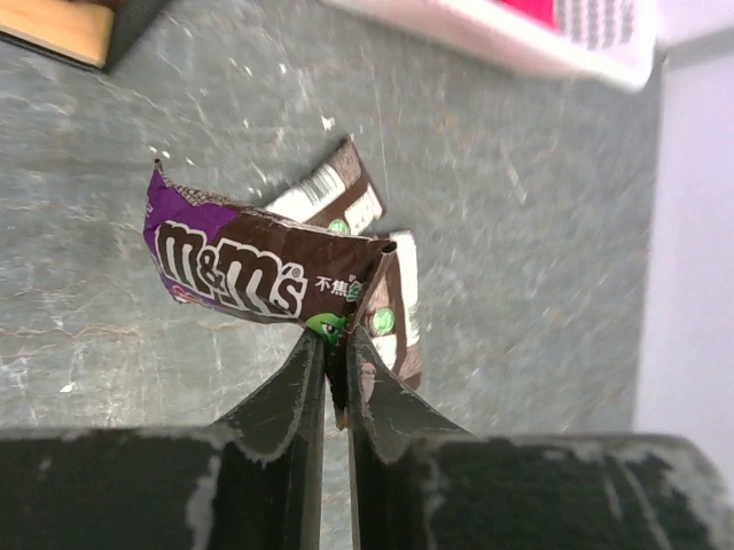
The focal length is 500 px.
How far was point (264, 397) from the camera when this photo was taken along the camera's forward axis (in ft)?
0.300

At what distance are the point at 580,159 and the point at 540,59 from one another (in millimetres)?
227

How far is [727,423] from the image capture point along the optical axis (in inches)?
26.15

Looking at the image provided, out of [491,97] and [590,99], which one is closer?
[491,97]

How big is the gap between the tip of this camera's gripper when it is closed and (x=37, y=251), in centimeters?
16.9

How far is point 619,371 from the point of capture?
67.6 centimetres

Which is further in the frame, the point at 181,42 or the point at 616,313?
the point at 616,313

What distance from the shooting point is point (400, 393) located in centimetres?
9.4

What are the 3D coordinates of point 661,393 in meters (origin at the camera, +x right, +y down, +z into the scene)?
(0.417, 0.169, 0.721)

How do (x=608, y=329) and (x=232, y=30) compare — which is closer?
(x=232, y=30)

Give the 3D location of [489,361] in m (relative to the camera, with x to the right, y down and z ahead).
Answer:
(0.114, 0.082, 0.473)

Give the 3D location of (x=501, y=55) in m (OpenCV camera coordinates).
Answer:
(0.110, -0.180, 0.411)

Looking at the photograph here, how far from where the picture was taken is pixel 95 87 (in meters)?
0.243

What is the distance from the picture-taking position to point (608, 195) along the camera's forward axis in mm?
645

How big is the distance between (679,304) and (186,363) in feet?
2.336

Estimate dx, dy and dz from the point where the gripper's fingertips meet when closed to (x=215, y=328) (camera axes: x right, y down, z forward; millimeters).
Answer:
(-80, 12, 139)

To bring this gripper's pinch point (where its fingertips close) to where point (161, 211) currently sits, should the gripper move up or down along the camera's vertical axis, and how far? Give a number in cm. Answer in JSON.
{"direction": "up", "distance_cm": 4.0}

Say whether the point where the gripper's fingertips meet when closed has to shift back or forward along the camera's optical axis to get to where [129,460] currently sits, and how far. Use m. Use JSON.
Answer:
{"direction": "back", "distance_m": 0.117}

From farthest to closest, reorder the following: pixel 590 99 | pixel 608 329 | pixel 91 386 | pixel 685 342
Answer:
pixel 685 342, pixel 608 329, pixel 590 99, pixel 91 386

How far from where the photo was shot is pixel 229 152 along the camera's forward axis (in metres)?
0.293

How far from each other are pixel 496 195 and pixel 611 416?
377 millimetres

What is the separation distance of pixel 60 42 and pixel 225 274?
16.3 centimetres

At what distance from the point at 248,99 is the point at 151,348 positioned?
0.159 meters

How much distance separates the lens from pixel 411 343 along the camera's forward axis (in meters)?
0.374

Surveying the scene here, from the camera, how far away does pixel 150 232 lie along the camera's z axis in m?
0.163

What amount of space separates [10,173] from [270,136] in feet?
0.472

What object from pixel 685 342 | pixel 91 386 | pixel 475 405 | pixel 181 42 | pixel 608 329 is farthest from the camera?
pixel 685 342
